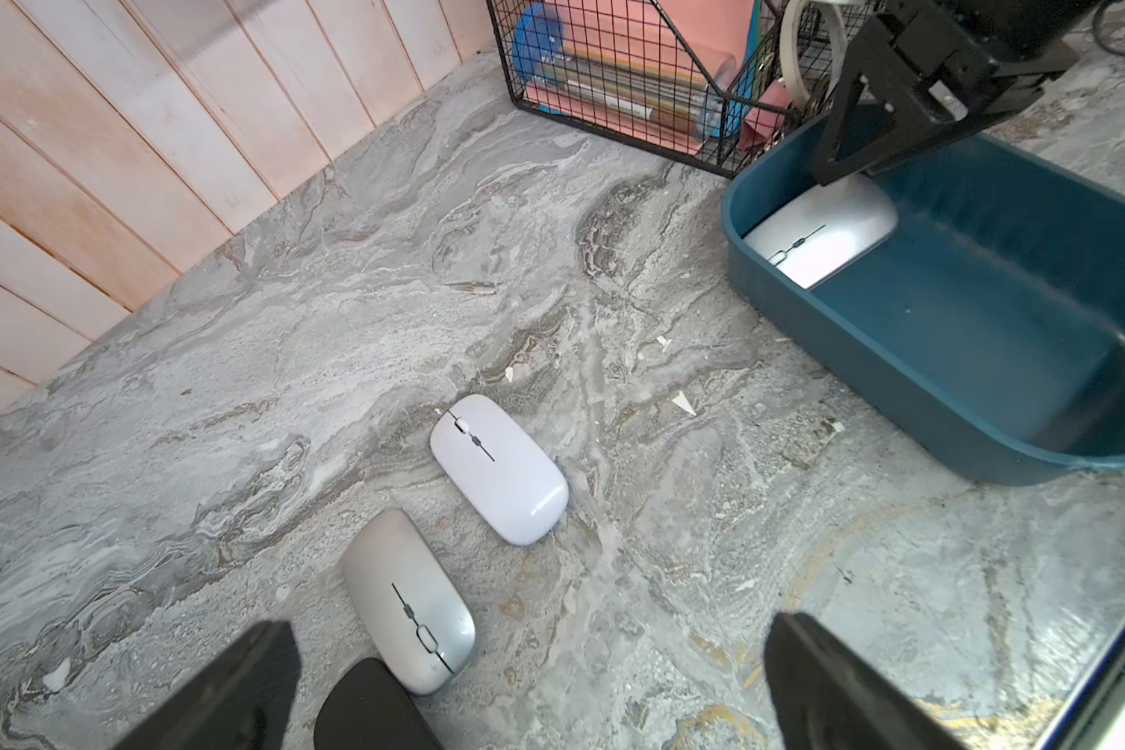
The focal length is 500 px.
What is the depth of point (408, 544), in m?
0.325
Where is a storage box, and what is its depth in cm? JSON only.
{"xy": [989, 326], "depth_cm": 32.0}
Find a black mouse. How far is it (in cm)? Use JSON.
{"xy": [378, 730], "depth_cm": 28.2}
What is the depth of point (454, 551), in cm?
33.6
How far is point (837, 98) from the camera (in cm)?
29.8
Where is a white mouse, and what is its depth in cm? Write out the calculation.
Pixel: (499, 470)
Endpoints: (444, 412), (553, 526)
Span in the image = √((553 − 444)² + (526 − 412)²) = 158 px
Physical span ≈ 10.7 cm
Depth = focal length × physical span ÷ span in the image = 500 × 10.7 ÷ 158 = 33.9 cm
